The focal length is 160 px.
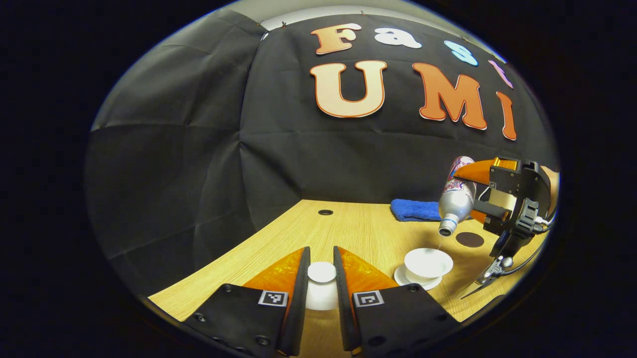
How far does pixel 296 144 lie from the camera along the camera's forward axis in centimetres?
65.5

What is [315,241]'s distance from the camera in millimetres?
382

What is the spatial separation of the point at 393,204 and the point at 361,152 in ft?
0.908

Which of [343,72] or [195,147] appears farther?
[343,72]

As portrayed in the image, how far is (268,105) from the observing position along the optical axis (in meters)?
0.614

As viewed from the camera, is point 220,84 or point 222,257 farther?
point 220,84

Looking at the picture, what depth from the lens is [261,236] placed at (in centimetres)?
38.7

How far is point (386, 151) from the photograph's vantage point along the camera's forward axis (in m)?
0.598

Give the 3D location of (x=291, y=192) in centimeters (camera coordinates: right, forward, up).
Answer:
(-12.7, 72.5, -5.0)

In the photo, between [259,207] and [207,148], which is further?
[259,207]

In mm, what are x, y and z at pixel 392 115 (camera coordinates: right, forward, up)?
(296, 541, 307)

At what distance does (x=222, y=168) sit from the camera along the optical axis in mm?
536

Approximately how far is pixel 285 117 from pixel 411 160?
0.572m

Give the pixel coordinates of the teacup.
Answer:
(428, 263)

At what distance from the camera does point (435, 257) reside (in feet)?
0.617

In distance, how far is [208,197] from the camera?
0.466 metres

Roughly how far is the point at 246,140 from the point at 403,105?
2.281 feet

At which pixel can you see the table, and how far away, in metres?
(358, 231), 0.434 metres

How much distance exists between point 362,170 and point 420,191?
0.948 feet

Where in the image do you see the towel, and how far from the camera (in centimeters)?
(413,210), 49.7 centimeters

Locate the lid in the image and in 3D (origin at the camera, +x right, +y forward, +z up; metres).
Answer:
[321, 272], at (0.002, 0.100, -0.074)
